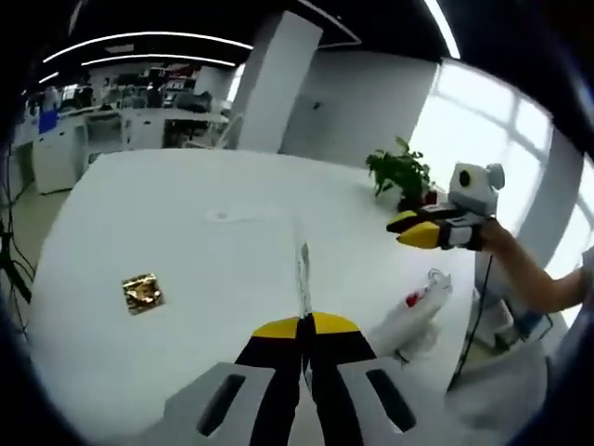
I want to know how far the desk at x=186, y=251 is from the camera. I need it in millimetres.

315mm

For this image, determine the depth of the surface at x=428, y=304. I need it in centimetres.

14.5cm

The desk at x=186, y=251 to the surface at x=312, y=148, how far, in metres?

3.151m

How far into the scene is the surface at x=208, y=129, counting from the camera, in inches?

103.6in

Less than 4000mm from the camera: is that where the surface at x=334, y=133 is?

yes

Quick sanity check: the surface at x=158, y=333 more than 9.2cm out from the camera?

yes

